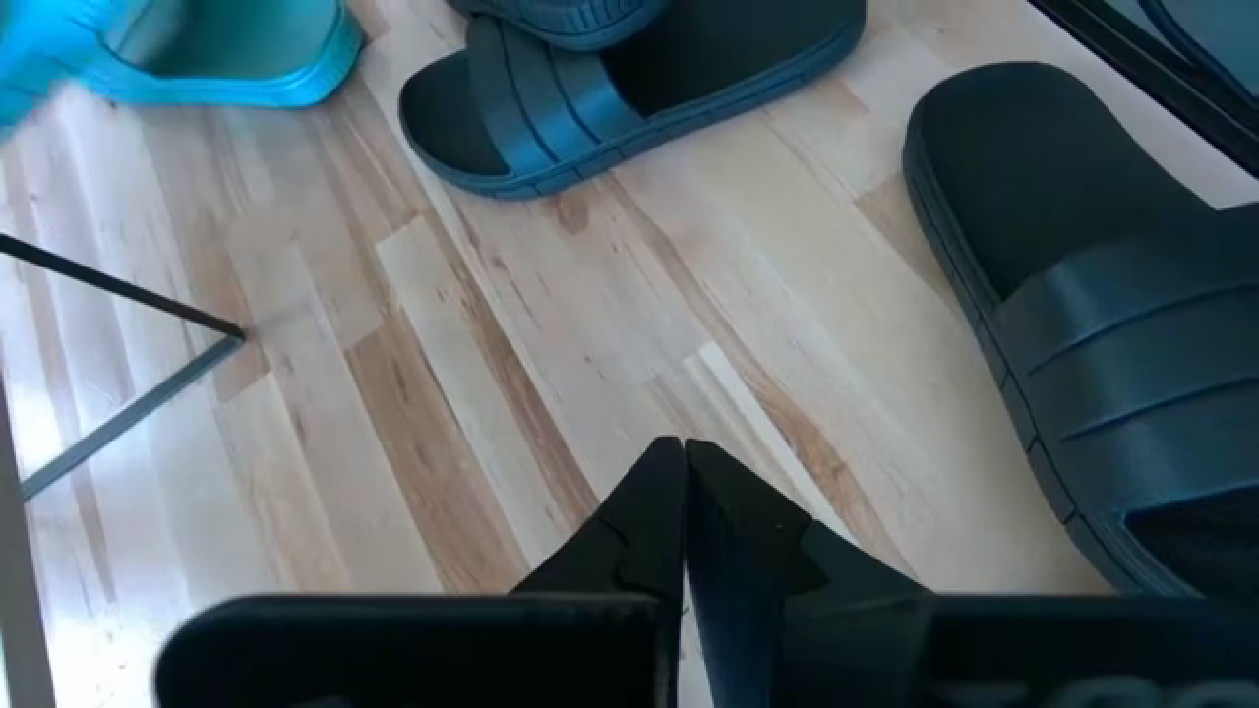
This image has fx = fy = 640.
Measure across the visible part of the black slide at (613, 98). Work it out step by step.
Real size ≈ 22.1 cm
Endpoints: (402, 117), (806, 81)
Size in pixels = sqrt((806 - 402)^2 + (117 - 81)^2) = 406 px
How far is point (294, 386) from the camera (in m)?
0.366
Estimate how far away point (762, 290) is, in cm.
31.2
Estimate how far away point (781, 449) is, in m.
0.289
